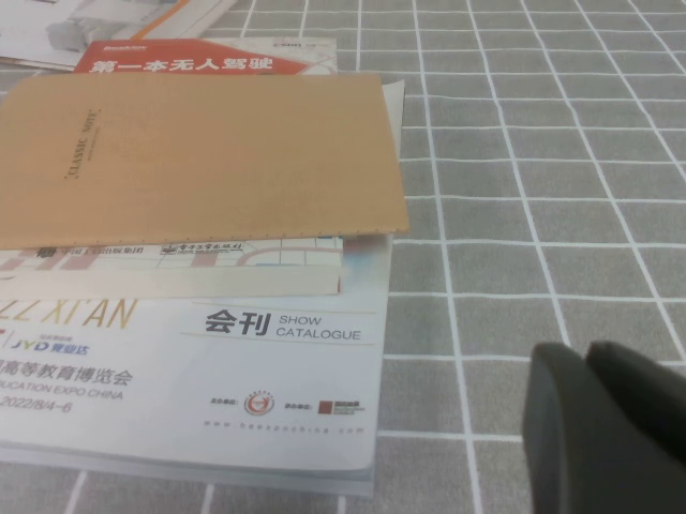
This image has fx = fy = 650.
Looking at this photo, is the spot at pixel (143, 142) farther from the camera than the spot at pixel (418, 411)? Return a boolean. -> true
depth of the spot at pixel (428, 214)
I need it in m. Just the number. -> 0.346
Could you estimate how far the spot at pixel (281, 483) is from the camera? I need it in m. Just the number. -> 0.231
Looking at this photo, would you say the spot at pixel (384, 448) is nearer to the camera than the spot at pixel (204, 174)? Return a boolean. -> true
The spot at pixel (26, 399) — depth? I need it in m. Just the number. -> 0.253
